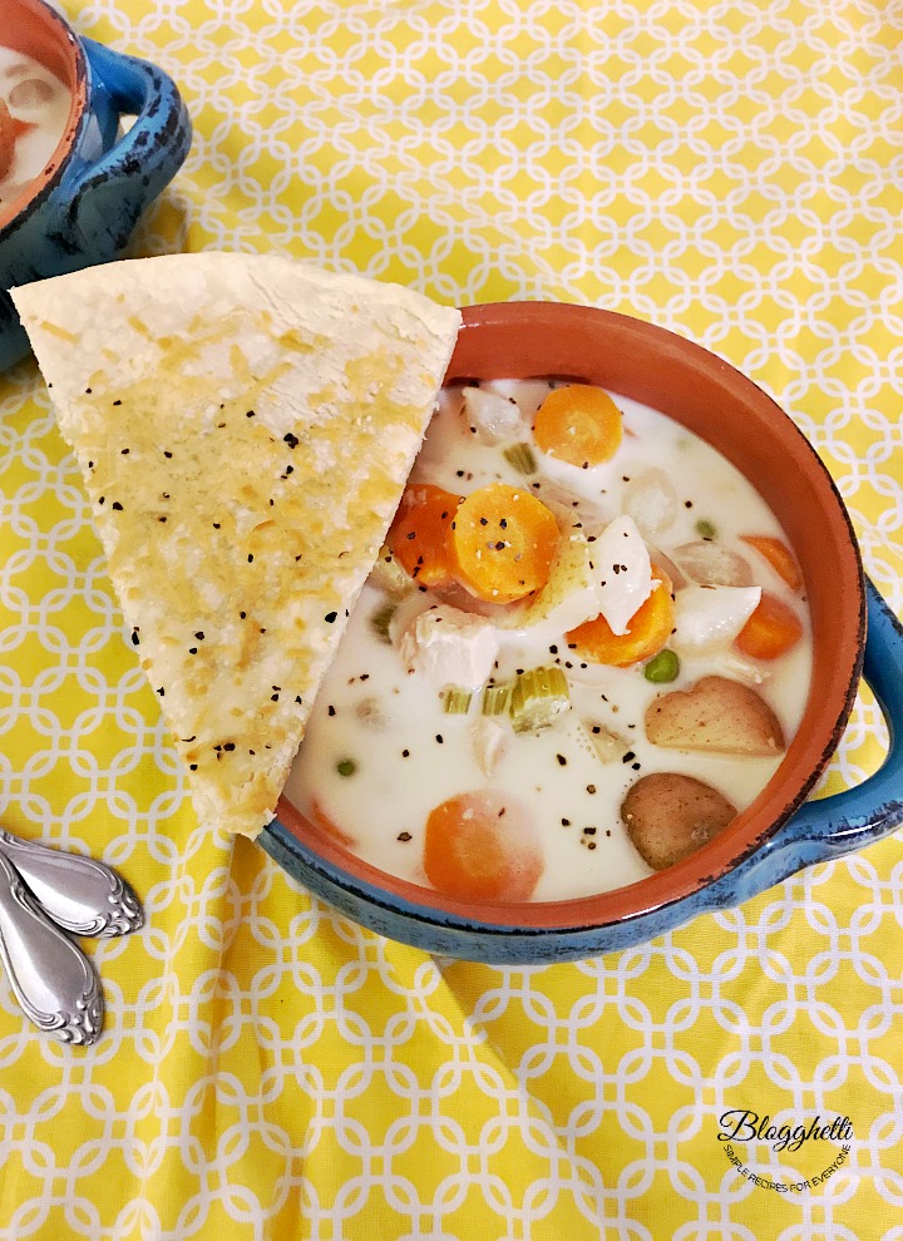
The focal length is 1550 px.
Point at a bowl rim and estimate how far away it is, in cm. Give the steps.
Position in the image: (819, 702)
Endpoints: (578, 928), (709, 351)
Span in pixels = sqrt((709 - 578)^2 + (928 - 351)^2) = 592 px
Actual span: about 12.9 cm
Depth = focal length * actual span / span in pixels = 1550 * 12.9 / 592 = 33.8 cm
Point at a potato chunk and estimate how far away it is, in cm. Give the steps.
Position in the image: (715, 720)
Endpoints: (646, 712), (780, 727)
Span in pixels = sqrt((780 - 646)^2 + (727 - 712)^2) = 135 px
Actual span: about 3.2 cm
Depth = focal length * actual span / span in pixels = 1550 * 3.2 / 135 = 36.7 cm
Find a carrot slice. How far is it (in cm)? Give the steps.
Position in the image: (502, 543)
Endpoints: (497, 602), (507, 484)
Span in pixels = sqrt((507 - 497)^2 + (602 - 484)^2) = 118 px
Actual span: about 2.9 cm
Depth = focal length * actual span / span in pixels = 1550 * 2.9 / 118 = 38.1 cm
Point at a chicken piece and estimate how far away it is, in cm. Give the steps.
Position in the image: (449, 647)
Endpoints: (399, 638), (496, 657)
Span in pixels = sqrt((496 - 399)^2 + (657 - 638)^2) = 99 px
Actual span: about 2.3 cm
Depth = focal length * actual span / span in pixels = 1550 * 2.3 / 99 = 36.0 cm
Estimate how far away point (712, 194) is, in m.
0.489
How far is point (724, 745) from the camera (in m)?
0.365
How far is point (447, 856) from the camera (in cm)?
35.6
